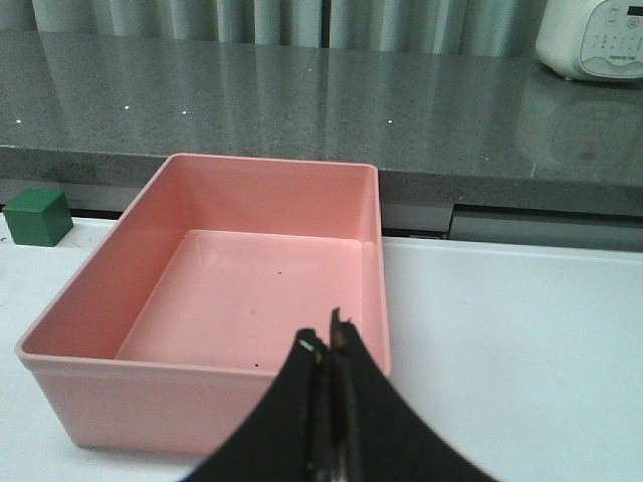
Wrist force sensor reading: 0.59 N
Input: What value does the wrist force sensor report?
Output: The wrist force sensor reports 0.59 N.
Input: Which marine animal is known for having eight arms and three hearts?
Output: The octopus
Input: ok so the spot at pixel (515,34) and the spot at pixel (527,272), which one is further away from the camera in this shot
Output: spot at pixel (515,34)
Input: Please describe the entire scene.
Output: An empty pink bin rests on a white surface, with a small green block to its left and the dark fingers of a gripper at the bottom of the view. Behind them is a dark, speckled, glossy counter with a pale appliance at its right end. A pale, ridged backdrop is visible along the top.
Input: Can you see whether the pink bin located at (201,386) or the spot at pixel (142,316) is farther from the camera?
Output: spot at pixel (142,316)
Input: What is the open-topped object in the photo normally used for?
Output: It is normally used for holding or storing items.
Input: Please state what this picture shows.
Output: The picture shows an empty pink bin on a white surface, with a green block to its left and a dark gripper in the foreground.
